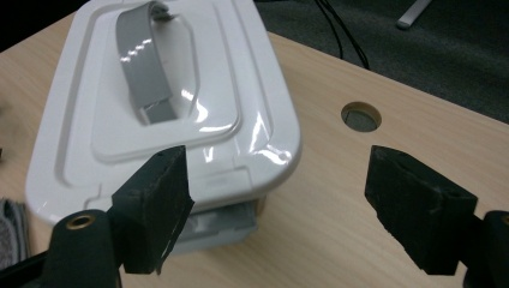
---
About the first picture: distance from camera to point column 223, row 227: 15.4 centimetres
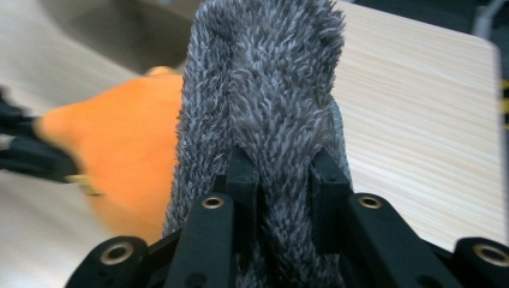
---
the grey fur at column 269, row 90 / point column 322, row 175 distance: 3.0 centimetres
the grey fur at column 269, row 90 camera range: 8.0 centimetres
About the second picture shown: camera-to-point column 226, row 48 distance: 9.4 centimetres
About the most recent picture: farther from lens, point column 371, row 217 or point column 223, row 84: point column 223, row 84
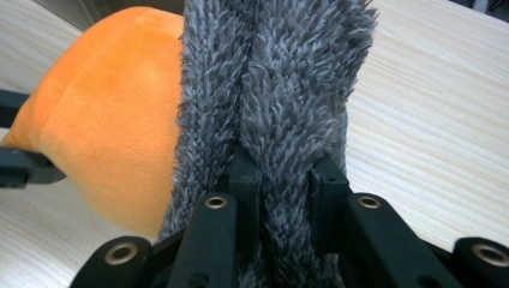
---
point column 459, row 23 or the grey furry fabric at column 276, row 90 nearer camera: the grey furry fabric at column 276, row 90
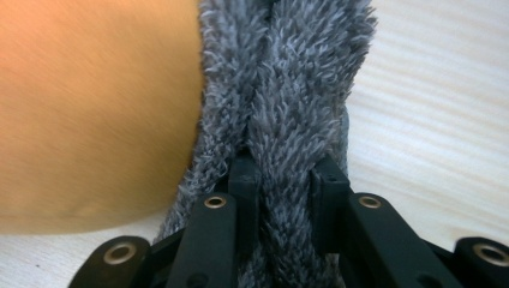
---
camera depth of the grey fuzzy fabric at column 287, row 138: 7.6 centimetres
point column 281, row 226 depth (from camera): 7.5 centimetres
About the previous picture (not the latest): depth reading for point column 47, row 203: 17.5 centimetres
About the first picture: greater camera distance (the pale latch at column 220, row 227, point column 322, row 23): point column 322, row 23
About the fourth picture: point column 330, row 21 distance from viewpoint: 7.2 centimetres
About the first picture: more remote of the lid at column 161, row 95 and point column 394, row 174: the lid at column 161, row 95
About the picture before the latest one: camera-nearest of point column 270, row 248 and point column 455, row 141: point column 270, row 248
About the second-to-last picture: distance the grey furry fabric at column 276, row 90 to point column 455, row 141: 23.7 centimetres
